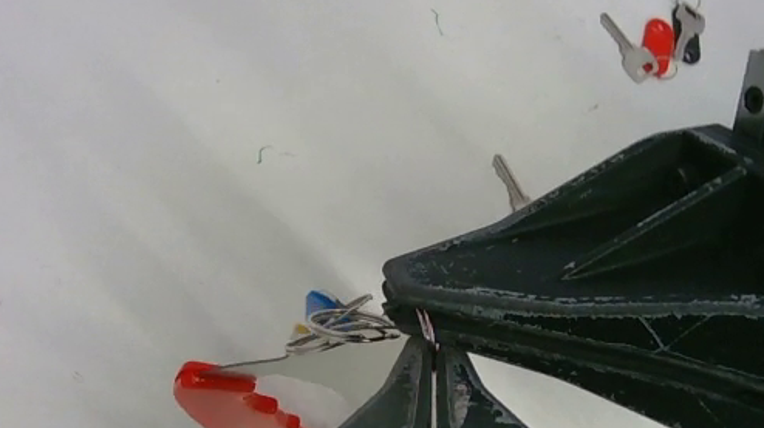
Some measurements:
Query: What's the along-axis gap between the gripper tips and the small key at (639, 62)?
Result: 28.3 cm
Query: how far do the fingers have to go forward to get to the red key at (659, 36)
Result: 30.9 cm
Query: Left or right of the claw is the small key at (639, 62)?
Result: right
